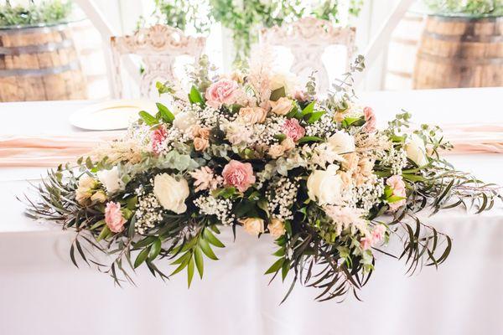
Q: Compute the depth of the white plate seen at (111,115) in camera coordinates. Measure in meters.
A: 2.00
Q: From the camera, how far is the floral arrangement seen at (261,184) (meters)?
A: 1.27
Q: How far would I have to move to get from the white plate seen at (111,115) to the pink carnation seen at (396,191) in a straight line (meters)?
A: 0.99
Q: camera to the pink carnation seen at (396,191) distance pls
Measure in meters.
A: 1.31
